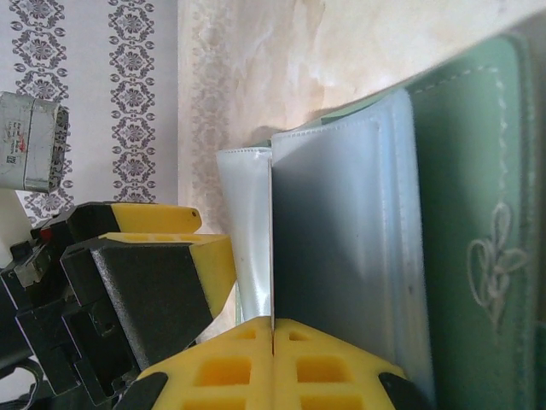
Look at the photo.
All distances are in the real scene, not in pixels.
How distant is the point at (x=304, y=235) from the point at (x=205, y=120)? -> Around 237 mm.
How distant is the point at (x=152, y=330) from the point at (x=223, y=139)? -> Around 145 mm.
How distant is the point at (x=153, y=231) from the point at (x=332, y=265)? -> Around 187 mm.
Depth to the point at (x=153, y=231), please. -> Around 248 mm.
Figure out whether the point at (x=75, y=39) or the point at (x=332, y=265) is nearer the camera. -> The point at (x=332, y=265).
What depth does the camera see the point at (x=223, y=139) at? -> Around 239 mm.
